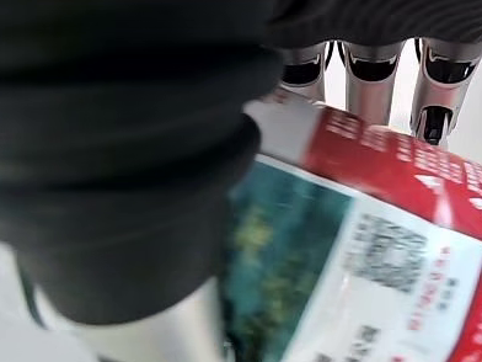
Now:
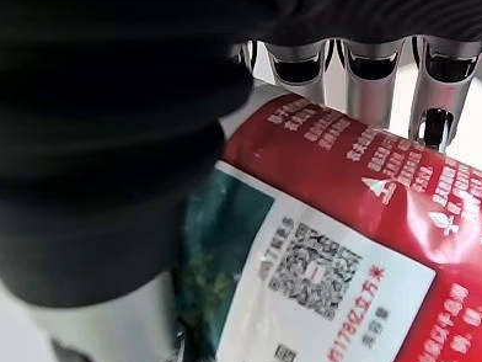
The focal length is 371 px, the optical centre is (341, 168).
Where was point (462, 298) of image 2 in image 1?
moved
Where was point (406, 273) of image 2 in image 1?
moved
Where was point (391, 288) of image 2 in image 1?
moved
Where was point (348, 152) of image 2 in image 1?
moved
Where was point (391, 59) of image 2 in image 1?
on the gripper
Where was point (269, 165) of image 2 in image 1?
moved
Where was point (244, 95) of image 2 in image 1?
on the gripper
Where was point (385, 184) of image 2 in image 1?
moved
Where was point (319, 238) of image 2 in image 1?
moved
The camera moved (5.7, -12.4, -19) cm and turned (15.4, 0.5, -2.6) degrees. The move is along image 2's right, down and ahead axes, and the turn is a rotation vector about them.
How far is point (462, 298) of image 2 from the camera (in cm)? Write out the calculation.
Match in image 1: it moved, so can't triangulate
Depth by eye ≈ 7.2 cm
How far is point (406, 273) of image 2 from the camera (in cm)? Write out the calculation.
Match in image 1: it moved, so can't triangulate
Depth by eye ≈ 7.3 cm
